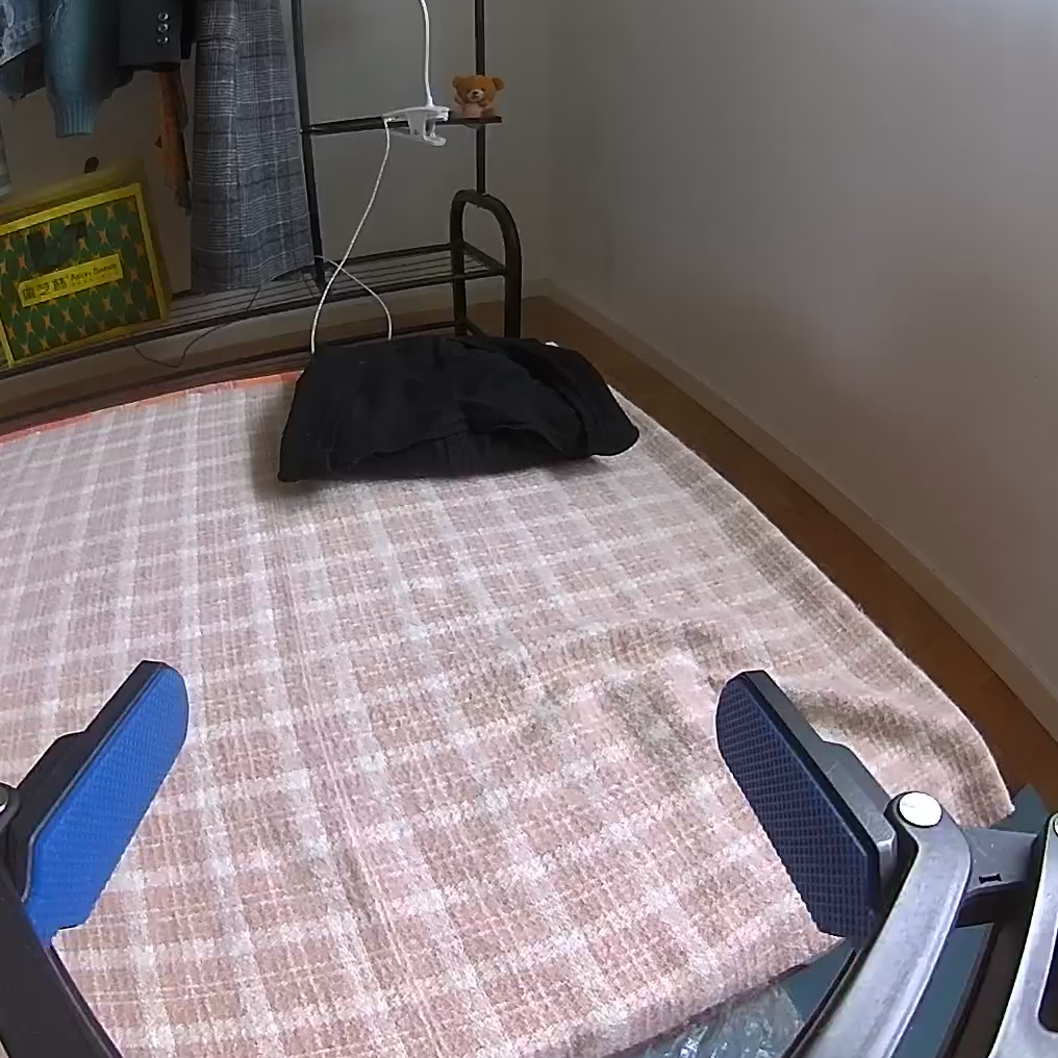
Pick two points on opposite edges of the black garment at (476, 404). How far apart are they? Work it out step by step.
Actual span ≈ 28.9 cm
Edge pixels: (290, 411), (614, 400)
Apparent span = sqrt((614 - 290)^2 + (411 - 400)^2) = 324 px
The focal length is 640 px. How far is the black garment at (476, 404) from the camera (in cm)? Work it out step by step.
Depth = focal length * actual span / apparent span = 640 * 28.9 / 324 = 57.1 cm
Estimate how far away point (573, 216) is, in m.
1.627
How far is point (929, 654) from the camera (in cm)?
73.7
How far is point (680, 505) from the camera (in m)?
0.500
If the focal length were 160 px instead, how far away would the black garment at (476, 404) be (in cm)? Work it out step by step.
Depth = focal length * actual span / apparent span = 160 * 28.9 / 324 = 14.3 cm
